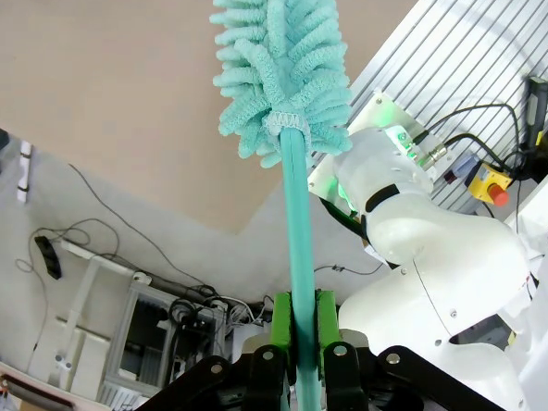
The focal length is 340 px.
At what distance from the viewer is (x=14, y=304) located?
2120 mm

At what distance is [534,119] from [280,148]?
0.715 meters

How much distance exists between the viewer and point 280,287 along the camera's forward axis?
1.948m

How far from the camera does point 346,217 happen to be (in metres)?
0.618

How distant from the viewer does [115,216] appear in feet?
5.330

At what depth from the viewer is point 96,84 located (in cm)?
39.8

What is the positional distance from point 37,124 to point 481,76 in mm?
793

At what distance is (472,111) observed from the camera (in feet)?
1.916

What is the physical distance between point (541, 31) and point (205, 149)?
0.713 metres

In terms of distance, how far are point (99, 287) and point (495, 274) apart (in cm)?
219.6

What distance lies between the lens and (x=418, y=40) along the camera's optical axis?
1.663ft

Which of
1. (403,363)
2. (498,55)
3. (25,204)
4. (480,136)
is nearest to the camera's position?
(403,363)

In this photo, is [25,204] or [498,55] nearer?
[498,55]

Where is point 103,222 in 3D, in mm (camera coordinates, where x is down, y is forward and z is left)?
(87, 1648, 918)

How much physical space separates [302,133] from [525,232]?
745mm

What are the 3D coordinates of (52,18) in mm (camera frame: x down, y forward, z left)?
(-252, 330, 299)

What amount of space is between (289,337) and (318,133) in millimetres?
91

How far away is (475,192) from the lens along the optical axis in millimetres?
650

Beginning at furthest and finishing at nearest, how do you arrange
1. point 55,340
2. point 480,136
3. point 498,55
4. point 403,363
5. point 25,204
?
1. point 55,340
2. point 25,204
3. point 480,136
4. point 498,55
5. point 403,363

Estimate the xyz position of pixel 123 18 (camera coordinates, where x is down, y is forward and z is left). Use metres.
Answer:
(-0.236, 0.349, 0.190)

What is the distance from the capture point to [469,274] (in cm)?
31.7
